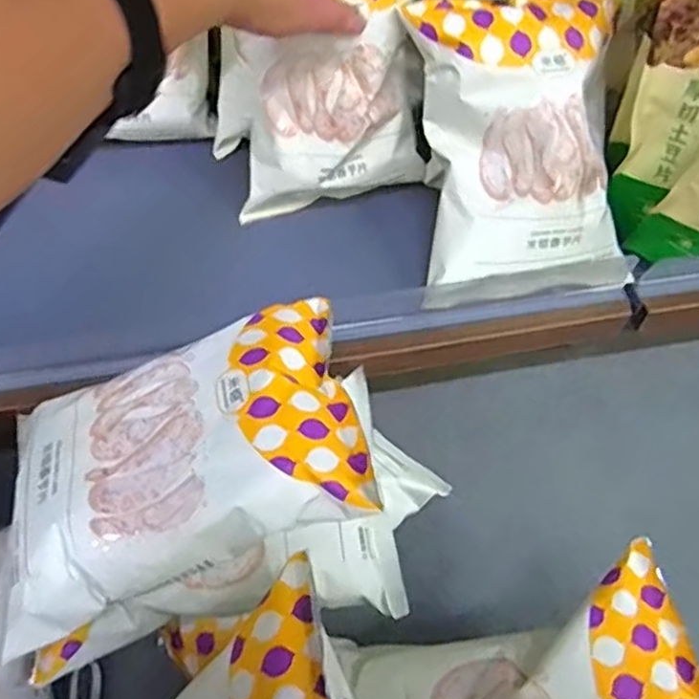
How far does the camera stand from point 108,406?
40.5 cm

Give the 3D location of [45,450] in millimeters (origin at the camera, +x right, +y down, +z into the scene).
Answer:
(-181, 60, 405)

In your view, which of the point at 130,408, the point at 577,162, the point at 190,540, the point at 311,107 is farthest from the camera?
the point at 311,107

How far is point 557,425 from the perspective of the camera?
595mm

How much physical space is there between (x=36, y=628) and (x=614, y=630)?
307 millimetres

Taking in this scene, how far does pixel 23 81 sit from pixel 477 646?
351 mm

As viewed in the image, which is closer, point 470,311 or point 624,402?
point 470,311

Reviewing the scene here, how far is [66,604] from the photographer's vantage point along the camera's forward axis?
35.9 centimetres

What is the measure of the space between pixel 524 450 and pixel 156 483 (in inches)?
13.34

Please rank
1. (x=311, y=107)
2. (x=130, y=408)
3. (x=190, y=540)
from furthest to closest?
(x=311, y=107)
(x=130, y=408)
(x=190, y=540)

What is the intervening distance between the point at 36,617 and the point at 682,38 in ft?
1.687

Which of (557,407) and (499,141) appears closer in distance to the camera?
(499,141)

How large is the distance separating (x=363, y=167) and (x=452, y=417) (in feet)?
0.760

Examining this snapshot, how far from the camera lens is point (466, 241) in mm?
469

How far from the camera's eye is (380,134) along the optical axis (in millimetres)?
519

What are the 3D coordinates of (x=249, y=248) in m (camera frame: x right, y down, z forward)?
(-0.097, -0.098, 0.649)

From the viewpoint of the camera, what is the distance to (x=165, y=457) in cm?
36.8

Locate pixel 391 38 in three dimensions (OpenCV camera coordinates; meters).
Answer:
(0.030, -0.218, 0.470)

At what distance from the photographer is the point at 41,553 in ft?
1.191

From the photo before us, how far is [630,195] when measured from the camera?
50.9 cm

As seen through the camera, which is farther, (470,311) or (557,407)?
(557,407)

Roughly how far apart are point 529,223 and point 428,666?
287 millimetres

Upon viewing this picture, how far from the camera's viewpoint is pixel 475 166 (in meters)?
0.471
